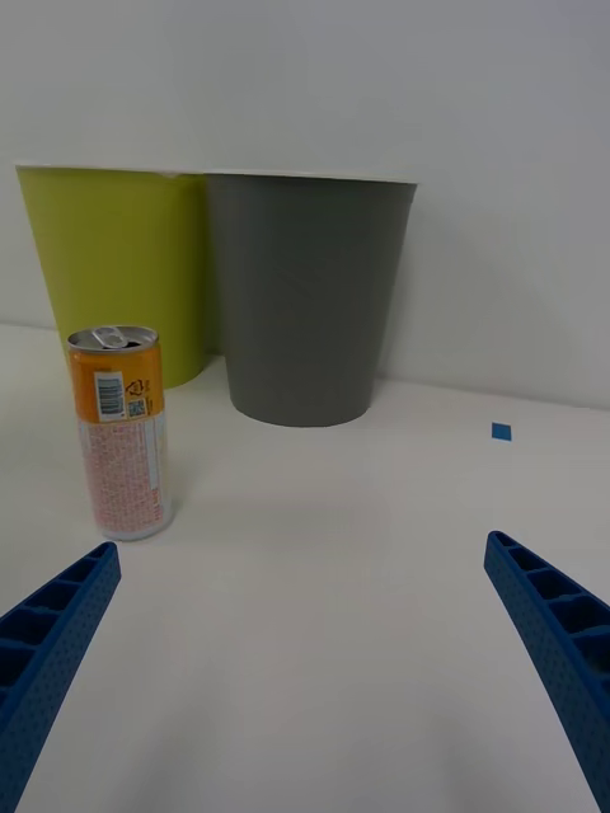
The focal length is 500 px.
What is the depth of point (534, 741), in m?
0.221
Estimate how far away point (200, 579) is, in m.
0.303
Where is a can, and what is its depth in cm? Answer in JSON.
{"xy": [117, 385], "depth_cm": 28.2}
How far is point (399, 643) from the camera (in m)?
0.266
